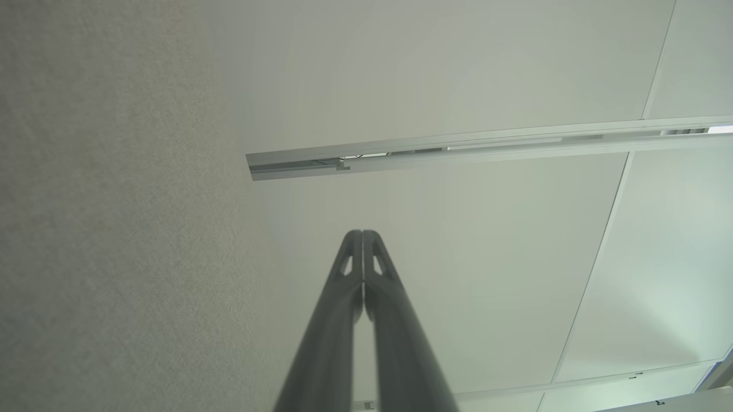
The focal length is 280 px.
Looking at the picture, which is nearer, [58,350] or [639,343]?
[58,350]

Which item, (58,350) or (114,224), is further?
(114,224)

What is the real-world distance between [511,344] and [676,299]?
62.2 cm

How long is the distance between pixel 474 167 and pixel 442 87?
0.732 ft

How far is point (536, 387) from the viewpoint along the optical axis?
1.144 m

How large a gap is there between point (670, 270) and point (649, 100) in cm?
62.5

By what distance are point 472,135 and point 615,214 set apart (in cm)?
53.8

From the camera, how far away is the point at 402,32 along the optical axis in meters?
0.590

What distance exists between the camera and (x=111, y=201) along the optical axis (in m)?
0.152

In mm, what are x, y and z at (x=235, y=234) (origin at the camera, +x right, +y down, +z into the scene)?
(-142, 19, 301)

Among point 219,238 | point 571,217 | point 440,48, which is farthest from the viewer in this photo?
point 571,217

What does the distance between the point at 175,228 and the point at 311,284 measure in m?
0.703

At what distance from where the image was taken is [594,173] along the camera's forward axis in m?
0.755

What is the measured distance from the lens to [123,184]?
0.161 meters

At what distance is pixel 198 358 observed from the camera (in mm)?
213

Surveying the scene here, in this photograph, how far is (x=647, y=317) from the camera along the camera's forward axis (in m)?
1.017

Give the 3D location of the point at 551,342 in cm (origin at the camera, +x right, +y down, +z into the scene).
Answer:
(69.6, 47.3, 103.4)

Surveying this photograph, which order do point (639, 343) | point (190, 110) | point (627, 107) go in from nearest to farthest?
point (190, 110) < point (627, 107) < point (639, 343)

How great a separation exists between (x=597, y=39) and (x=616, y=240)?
600mm

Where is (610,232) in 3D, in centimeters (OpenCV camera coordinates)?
(75.6, 4.7, 84.3)

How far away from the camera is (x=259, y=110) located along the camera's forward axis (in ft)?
2.121

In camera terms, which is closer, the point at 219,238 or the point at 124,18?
the point at 124,18

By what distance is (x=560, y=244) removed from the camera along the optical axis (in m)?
0.849
